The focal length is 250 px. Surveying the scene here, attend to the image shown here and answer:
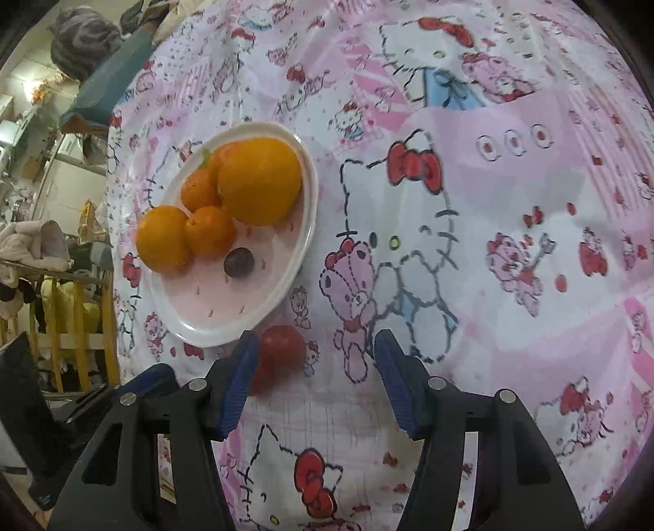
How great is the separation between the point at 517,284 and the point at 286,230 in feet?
0.515

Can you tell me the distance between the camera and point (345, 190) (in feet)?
0.519

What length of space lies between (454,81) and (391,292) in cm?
15.5

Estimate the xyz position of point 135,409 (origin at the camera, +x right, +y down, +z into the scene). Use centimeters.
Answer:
(-5.8, 4.4, 5.6)

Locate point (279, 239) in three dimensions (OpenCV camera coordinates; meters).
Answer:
(-0.028, -0.024, 0.185)

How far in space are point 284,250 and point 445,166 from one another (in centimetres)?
12.2

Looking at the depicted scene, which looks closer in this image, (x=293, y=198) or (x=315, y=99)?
(x=293, y=198)

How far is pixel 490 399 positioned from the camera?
0.064 metres

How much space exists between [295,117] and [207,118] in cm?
14.4

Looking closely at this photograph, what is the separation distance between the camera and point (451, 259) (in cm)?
12.7

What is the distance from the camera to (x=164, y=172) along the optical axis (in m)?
0.269

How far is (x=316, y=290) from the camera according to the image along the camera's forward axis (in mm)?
160

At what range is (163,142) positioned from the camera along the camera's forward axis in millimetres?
278

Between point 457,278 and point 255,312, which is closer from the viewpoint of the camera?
point 457,278

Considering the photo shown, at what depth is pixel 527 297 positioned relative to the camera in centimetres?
10.0

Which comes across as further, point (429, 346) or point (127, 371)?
point (127, 371)

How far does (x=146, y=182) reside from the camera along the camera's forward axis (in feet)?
0.866

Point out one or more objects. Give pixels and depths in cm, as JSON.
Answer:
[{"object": "plate", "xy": [303, 245], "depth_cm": 14.7}]
